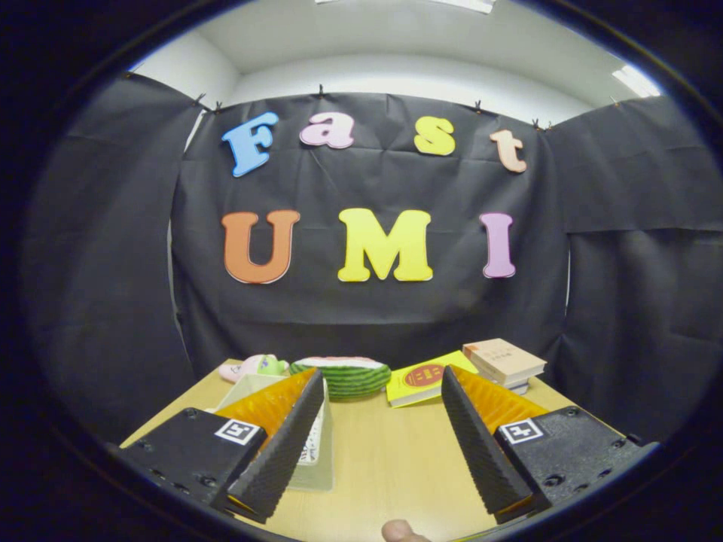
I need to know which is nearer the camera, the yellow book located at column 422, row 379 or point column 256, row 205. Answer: the yellow book located at column 422, row 379
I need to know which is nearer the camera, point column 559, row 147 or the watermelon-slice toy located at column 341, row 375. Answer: the watermelon-slice toy located at column 341, row 375
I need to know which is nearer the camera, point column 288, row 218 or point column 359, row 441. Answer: point column 359, row 441
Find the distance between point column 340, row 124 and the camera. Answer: about 0.873 metres
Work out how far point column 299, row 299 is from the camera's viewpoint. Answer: about 0.881 metres
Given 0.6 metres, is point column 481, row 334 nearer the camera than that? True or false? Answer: false
